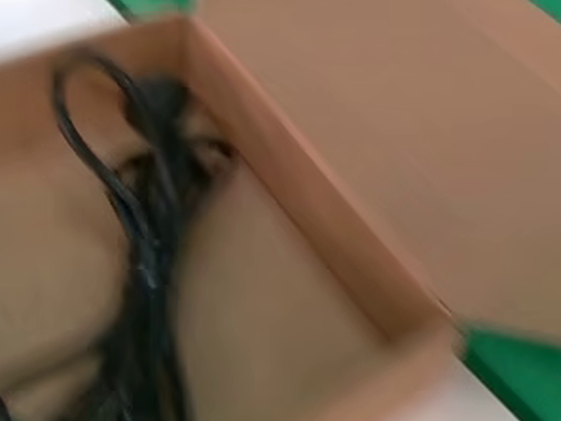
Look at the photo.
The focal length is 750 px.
(1) The surface at (501, 321): less than 43cm from camera? Answer in JSON.
Solution: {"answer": true}
(2) How far apart are the surface at (253, 124) and the surface at (190, 116) in real space, point to point in cm? Answer in JSON.
Solution: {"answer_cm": 4.6}
(3) Roughly how far is the surface at (501, 321) from the surface at (220, 103) in the actual scene in cm? Answer in JSON.
Solution: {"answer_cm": 19.3}
(4) So how far away from us is the surface at (182, 262) in this picture in cm? Answer in JSON.
Solution: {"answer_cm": 36.3}
(5) The surface at (182, 262) and the surface at (207, 219): distance in cm? Answer in JSON.
Solution: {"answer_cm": 2.8}
(6) The surface at (253, 124) is less than 20cm from camera, true? Answer in JSON.
Solution: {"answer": false}
